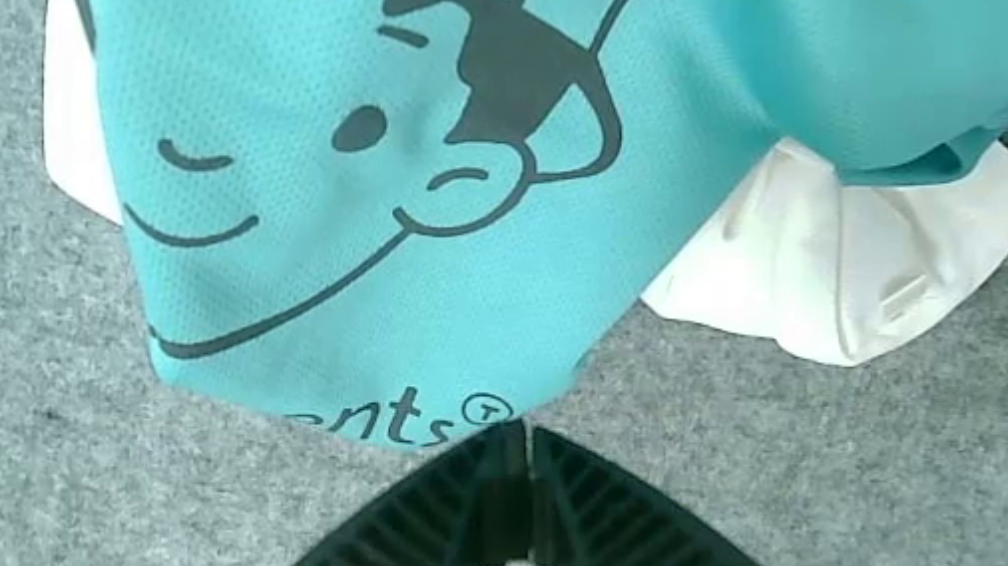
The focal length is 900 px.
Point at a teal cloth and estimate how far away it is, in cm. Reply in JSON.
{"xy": [439, 70], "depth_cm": 14.1}
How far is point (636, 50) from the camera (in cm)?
15.4
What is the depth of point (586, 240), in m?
0.18
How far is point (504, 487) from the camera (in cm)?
12.3
